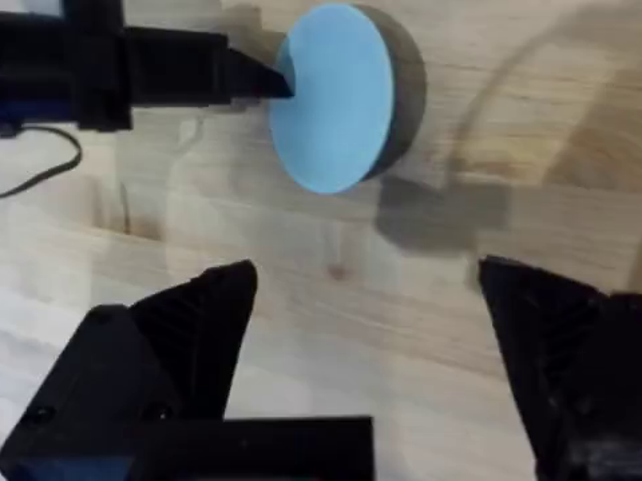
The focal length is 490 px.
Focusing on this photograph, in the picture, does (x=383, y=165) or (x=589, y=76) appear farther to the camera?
(x=383, y=165)

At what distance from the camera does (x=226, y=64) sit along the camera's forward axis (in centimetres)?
28.0

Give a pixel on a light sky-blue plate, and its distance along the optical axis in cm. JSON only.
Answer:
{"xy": [329, 96], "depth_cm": 31.3}

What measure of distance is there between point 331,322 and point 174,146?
18.5cm

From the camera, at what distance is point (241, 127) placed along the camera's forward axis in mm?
365

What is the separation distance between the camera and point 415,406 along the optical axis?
0.356 meters

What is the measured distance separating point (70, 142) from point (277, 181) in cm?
20.7

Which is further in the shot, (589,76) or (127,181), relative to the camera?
(127,181)

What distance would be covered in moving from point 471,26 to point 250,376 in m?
0.315

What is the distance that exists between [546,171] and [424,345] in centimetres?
14.4

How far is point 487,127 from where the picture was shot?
0.288 m

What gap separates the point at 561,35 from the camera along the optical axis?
260mm

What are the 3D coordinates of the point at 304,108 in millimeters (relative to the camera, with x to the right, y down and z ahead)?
(-11, -88, 326)

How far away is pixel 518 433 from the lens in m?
0.325

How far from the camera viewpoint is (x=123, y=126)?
274 millimetres

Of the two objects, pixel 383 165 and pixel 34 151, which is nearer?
pixel 383 165

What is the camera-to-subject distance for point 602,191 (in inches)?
10.56

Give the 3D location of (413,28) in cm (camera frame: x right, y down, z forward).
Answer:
(5.7, -13.0, 29.5)
